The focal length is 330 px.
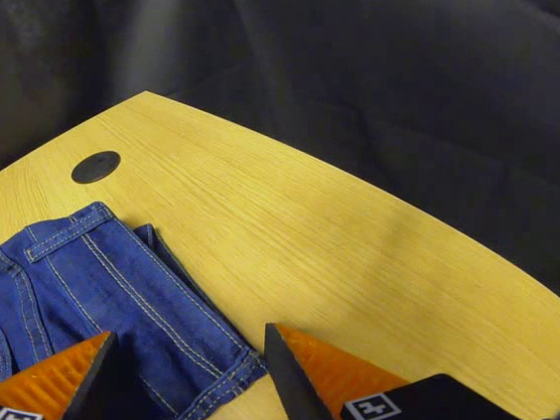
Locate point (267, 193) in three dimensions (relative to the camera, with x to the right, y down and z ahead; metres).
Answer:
(-0.009, -0.014, 0.237)

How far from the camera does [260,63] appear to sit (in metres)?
0.580

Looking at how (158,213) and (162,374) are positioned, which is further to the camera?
(158,213)

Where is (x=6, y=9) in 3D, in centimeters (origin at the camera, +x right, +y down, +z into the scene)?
(-32.3, -30.7, 21.7)

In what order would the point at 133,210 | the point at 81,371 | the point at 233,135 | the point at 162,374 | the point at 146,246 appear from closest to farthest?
the point at 81,371
the point at 162,374
the point at 146,246
the point at 133,210
the point at 233,135

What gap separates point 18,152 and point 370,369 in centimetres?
49.0

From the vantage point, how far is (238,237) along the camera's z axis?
205 mm

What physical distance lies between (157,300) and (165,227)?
0.075 meters

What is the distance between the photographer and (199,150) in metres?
0.287

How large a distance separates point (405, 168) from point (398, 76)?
0.205m

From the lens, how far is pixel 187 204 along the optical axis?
0.760 feet

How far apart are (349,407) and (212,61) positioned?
23.82 inches

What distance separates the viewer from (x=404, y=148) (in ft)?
1.884

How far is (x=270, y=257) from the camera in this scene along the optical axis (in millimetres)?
192

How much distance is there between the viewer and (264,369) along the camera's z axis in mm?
135

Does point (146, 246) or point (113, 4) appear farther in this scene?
point (113, 4)

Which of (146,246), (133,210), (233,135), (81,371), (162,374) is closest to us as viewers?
(81,371)

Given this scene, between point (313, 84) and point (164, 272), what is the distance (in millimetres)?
539

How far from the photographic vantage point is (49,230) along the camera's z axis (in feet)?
0.568

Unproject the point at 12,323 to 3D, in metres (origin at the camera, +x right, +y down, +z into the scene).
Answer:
(-0.155, 0.084, 0.132)

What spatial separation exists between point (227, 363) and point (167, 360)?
0.029 metres

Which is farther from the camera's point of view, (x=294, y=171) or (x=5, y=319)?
(x=294, y=171)

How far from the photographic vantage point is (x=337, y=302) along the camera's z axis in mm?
167
